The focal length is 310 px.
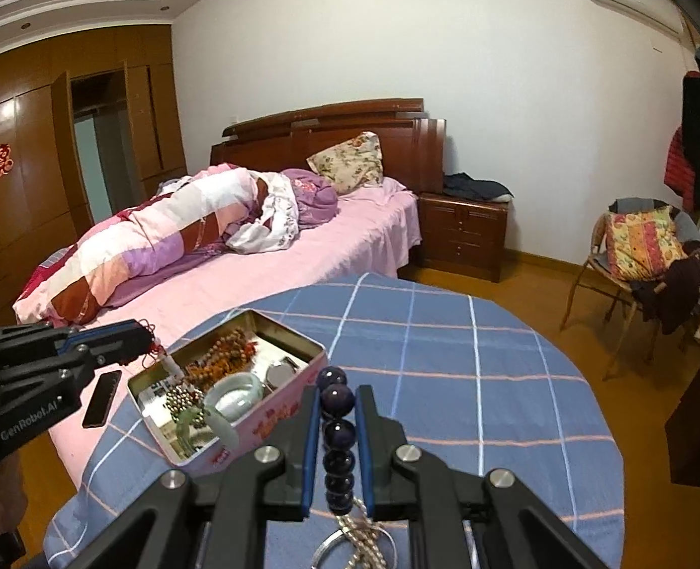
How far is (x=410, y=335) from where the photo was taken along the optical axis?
40.0cm

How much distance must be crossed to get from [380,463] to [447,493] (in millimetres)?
21

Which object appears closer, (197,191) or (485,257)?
(197,191)

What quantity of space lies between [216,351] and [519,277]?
189.9 centimetres

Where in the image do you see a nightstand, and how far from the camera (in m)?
[464,235], 1.704 m

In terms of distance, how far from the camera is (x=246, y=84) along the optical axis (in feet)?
7.205

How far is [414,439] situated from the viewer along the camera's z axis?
0.264 meters

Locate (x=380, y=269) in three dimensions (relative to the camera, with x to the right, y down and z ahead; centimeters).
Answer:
(13.5, -6.6, 134.4)

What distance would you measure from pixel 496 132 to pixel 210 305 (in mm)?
1913

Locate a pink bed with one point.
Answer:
[333, 235]

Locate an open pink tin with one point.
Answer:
(292, 389)

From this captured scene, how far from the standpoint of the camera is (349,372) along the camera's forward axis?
0.354m

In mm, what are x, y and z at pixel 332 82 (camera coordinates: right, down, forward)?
(-108, -1516, 1949)

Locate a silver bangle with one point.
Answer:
[325,559]

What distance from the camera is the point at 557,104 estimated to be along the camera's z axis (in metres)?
1.377

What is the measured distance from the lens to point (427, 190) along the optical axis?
180.5 centimetres

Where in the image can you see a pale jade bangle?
[234, 389]

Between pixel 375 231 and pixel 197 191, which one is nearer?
pixel 197 191

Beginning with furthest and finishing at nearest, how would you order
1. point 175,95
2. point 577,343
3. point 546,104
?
point 175,95 > point 546,104 > point 577,343

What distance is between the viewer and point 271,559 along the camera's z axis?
0.528 feet

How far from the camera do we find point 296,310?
46.4cm

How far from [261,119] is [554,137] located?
215.9 centimetres

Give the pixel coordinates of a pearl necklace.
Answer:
(363,561)
